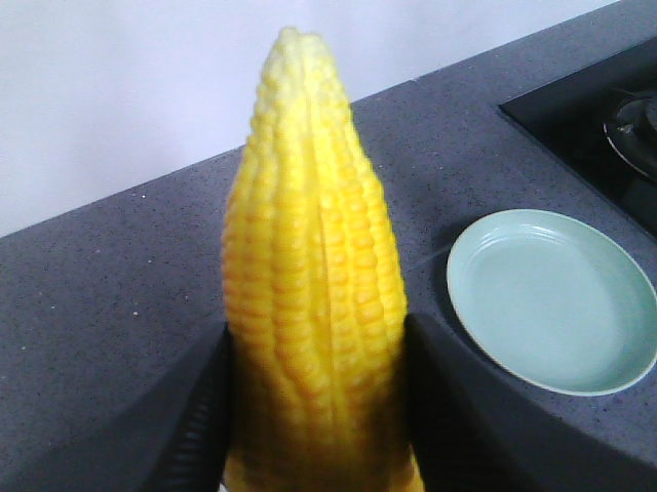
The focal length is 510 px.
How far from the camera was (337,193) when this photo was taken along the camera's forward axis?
3.94 inches

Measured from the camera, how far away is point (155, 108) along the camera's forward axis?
0.517 m

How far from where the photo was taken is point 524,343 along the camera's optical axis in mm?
463

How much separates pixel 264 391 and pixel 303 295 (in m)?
0.019

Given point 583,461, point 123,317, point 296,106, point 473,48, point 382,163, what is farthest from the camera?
point 473,48

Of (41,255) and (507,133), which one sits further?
(507,133)

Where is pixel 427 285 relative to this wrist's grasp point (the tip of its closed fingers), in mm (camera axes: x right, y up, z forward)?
(108, -31, 385)

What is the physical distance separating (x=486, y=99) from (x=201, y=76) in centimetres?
37.9

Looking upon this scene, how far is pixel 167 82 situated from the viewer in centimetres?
50.5

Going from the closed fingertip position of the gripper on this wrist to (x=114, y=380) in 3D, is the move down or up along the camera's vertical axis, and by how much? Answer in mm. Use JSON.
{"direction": "down", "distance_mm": 105}

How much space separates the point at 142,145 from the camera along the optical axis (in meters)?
0.539

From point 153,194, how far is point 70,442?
25.9 centimetres

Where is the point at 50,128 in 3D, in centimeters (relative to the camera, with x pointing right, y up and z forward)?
(-24.9, 8.9, 47.5)

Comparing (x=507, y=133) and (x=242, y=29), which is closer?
(x=242, y=29)

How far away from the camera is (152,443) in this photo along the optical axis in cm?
7.0

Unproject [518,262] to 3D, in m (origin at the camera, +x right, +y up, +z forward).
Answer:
(0.202, -0.039, 0.515)

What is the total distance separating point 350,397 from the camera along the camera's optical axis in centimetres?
8.3

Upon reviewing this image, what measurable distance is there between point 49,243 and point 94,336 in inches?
4.88

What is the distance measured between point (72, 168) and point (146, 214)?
84 millimetres

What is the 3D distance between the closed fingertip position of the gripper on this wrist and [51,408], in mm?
398

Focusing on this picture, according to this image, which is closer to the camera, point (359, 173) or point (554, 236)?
point (359, 173)

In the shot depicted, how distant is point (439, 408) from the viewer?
9.0 centimetres

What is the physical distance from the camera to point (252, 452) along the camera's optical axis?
4.17 inches

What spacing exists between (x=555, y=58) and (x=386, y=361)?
2.542 ft

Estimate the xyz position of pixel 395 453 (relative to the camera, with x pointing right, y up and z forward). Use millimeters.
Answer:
(16, -48, 107)

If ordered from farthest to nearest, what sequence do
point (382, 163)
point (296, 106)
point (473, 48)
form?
point (473, 48), point (382, 163), point (296, 106)

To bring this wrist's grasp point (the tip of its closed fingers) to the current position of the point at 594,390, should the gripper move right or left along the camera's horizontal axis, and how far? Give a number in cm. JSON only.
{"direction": "right", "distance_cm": 22.9}
